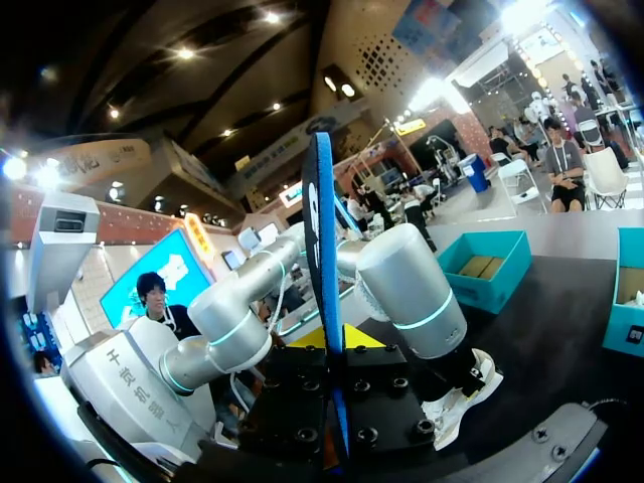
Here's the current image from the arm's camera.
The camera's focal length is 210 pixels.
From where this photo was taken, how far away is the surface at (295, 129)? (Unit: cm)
about 602.7 cm
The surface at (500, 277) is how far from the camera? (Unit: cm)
about 50.6 cm
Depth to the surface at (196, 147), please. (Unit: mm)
about 4561 mm
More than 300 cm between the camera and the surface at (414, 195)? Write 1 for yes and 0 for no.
1
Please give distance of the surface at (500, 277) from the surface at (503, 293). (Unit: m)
about 0.065 m
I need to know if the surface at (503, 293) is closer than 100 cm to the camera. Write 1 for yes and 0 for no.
1
